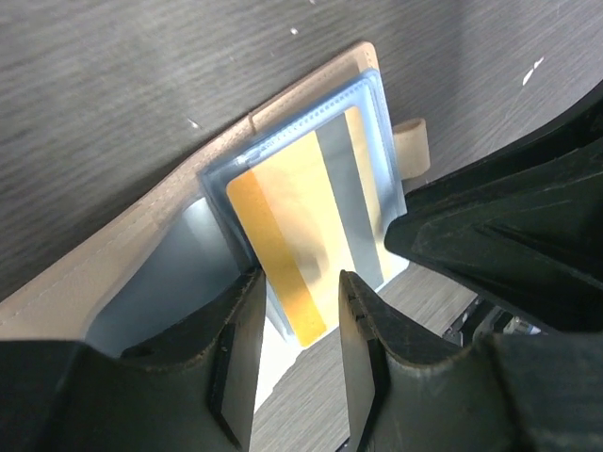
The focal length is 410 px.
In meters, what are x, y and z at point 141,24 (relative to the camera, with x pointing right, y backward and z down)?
(-0.040, -0.102, -0.051)

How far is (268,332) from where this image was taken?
0.536ft

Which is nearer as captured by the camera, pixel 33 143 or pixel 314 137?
pixel 33 143

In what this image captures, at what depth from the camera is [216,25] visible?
0.11 metres

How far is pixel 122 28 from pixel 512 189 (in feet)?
0.42

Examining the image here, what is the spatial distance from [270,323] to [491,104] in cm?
17.3

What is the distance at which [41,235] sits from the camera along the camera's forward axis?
10.3 cm

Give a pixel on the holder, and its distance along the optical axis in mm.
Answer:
[143, 254], 120 mm

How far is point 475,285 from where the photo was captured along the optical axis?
0.15m

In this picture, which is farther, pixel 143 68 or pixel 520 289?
pixel 520 289

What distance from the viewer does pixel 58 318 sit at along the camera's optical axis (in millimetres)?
111

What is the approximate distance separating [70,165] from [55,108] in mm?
14

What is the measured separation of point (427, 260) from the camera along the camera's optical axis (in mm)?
161

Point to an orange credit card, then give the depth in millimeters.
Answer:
(301,230), 148 millimeters

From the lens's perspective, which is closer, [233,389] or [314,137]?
[233,389]

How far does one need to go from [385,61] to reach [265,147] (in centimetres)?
6.9

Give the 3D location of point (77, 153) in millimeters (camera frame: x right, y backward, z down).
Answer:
(-56, -102, -18)

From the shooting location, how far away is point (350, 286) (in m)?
0.12

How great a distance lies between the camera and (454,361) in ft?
0.13
